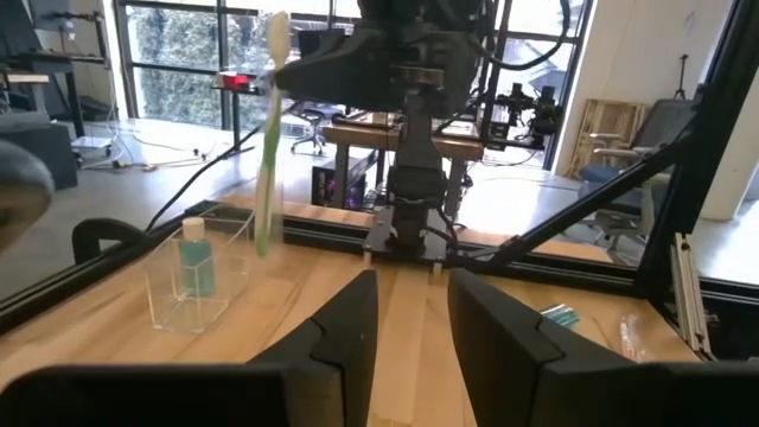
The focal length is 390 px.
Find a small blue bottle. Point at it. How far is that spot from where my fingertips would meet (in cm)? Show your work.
Where the fingertips would meet: pixel (417, 284), depth ≈ 11.0 cm
Small blue bottle: pixel (196, 255), depth ≈ 42.6 cm
Forward = object depth - fingertip depth = 42.6 - 11.0 = 31.6 cm
Right of the fingertips ≈ -21.7 cm
Down from the fingertips ≈ 2.4 cm
Distance = √(forward² + right² + down²) = √(31.6² + (-21.7)² + 2.4²) = 38.4 cm
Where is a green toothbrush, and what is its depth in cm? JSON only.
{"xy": [278, 21], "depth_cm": 25.7}
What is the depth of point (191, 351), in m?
0.37
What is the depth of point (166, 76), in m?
4.36
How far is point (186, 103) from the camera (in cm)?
443.6
